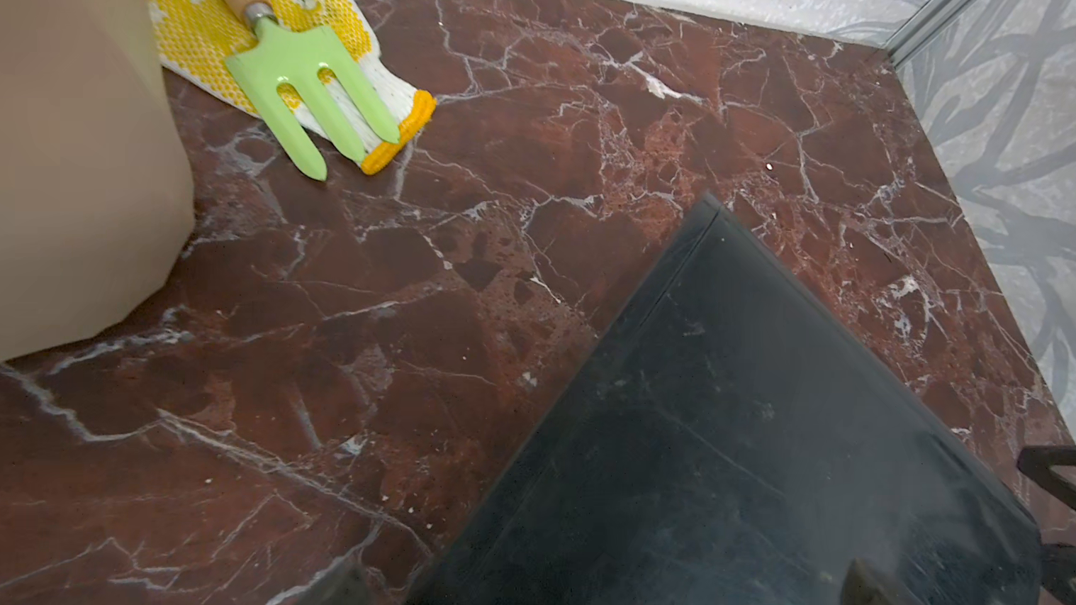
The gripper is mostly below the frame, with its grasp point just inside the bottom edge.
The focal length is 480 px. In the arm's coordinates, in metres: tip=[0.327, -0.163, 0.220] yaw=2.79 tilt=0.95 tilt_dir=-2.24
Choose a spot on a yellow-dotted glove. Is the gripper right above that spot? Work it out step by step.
Yellow-dotted glove: pixel (200, 33)
Where the gripper would land: (562, 579)
Error right in the picture ≈ -0.190 m
Error up in the picture ≈ 0.283 m
Picture right, in the arm's axes = (cos(yaw), sin(yaw)) = (cos(2.79), sin(2.79)) = (-0.939, 0.344)
Picture up, in the arm's axes = (-sin(yaw), cos(yaw)) = (-0.344, -0.939)
Move = error right · picture right + error up · picture up = -0.190 · (-0.939, 0.344) + 0.283 · (-0.344, -0.939) = (0.081, -0.331) m
Target = tip + move = (0.327, -0.163) + (0.081, -0.331) = (0.408, -0.494) m
Length of the move = √(0.081² + (-0.331)²) = 0.341 m
Lined up (within 0.02 m)? 0.341 ≥ 0.02, so no
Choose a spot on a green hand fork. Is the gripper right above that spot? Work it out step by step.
Green hand fork: pixel (290, 57)
Where the gripper would land: (562, 579)
Error right in the picture ≈ -0.140 m
Error up in the picture ≈ 0.279 m
Picture right, in the arm's axes = (cos(yaw), sin(yaw)) = (cos(2.79), sin(2.79)) = (-0.939, 0.344)
Picture up, in the arm's axes = (-sin(yaw), cos(yaw)) = (-0.344, -0.939)
Move = error right · picture right + error up · picture up = -0.140 · (-0.939, 0.344) + 0.279 · (-0.344, -0.939) = (0.035, -0.310) m
Target = tip + move = (0.327, -0.163) + (0.035, -0.310) = (0.362, -0.473) m
Length of the move = √(0.035² + (-0.310)²) = 0.312 m
Lined up (within 0.02 m)? 0.312 ≥ 0.02, so no
